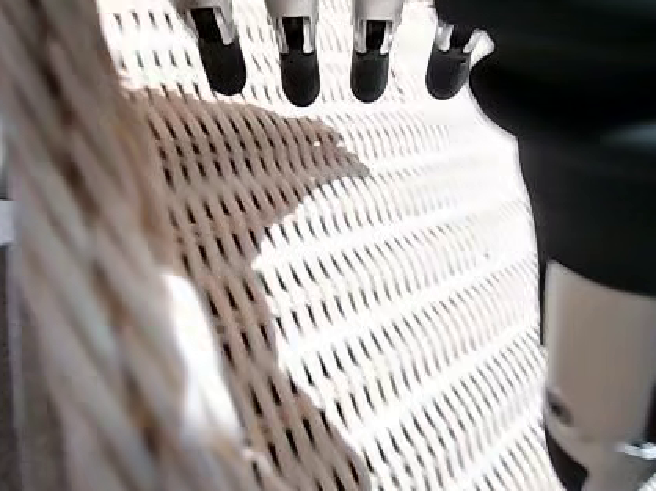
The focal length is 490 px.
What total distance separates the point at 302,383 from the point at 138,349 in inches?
3.25

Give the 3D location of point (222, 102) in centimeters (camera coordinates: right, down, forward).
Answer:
(-4.1, -5.6, 18.8)

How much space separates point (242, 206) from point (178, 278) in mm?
68

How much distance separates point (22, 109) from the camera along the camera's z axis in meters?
0.093

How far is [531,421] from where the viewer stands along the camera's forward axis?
21.6 centimetres

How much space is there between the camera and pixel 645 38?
2.01 inches

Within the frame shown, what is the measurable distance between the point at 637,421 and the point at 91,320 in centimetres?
11.0

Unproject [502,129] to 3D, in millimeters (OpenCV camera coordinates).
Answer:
(25, -17, 70)

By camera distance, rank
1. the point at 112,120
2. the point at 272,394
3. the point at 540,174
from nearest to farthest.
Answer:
the point at 540,174
the point at 112,120
the point at 272,394

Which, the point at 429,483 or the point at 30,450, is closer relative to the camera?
the point at 30,450

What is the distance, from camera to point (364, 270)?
196mm

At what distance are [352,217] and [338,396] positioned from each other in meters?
0.071

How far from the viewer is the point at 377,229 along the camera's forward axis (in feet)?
0.681

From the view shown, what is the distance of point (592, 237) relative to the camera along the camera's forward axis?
0.073m

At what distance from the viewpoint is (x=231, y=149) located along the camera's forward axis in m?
0.182

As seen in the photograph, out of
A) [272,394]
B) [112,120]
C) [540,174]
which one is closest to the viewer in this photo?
[540,174]

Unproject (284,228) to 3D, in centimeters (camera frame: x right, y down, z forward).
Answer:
(-1.6, -0.7, 18.3)

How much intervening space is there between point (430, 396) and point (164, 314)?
12.5 cm

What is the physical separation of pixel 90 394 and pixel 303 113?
0.498ft

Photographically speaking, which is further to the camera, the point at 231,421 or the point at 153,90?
the point at 153,90

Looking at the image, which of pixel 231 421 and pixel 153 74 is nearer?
pixel 231 421

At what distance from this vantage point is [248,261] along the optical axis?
17.2cm

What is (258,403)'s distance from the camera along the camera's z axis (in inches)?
6.20
